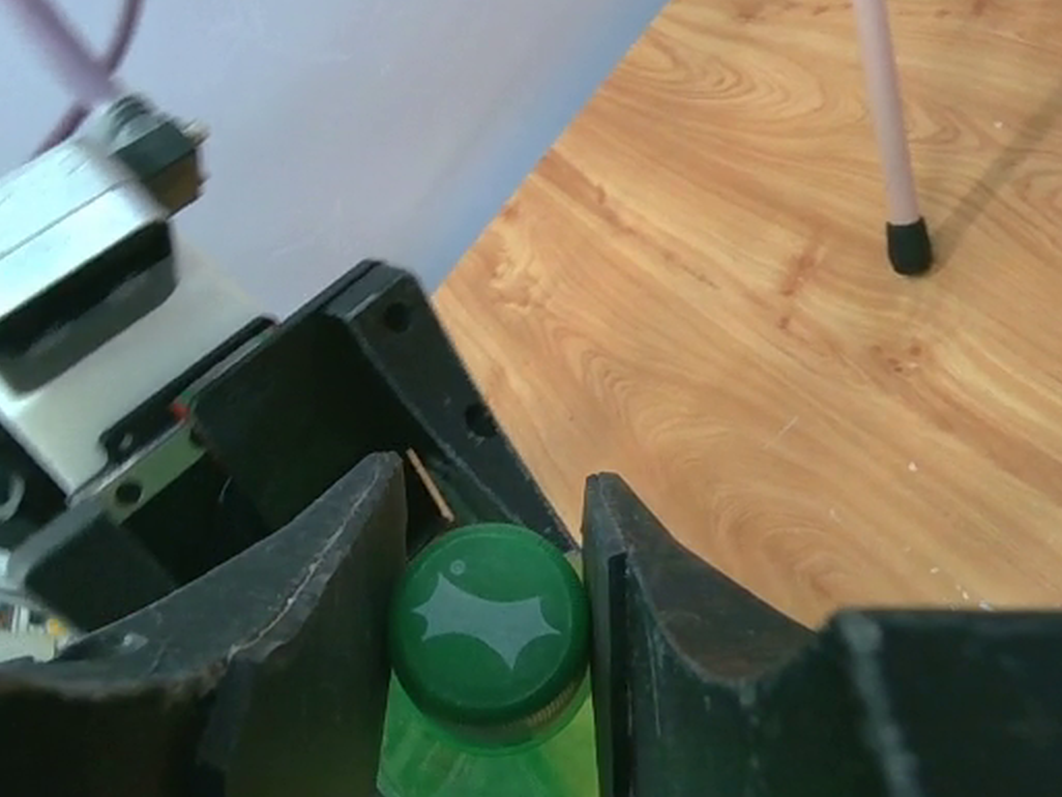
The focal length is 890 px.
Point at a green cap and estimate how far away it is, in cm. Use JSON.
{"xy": [491, 597], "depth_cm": 12.6}
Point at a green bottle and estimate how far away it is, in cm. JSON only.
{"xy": [481, 653], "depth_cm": 12.2}
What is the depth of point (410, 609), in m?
0.127
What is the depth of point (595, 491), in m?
0.130
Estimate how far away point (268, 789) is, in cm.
7.5
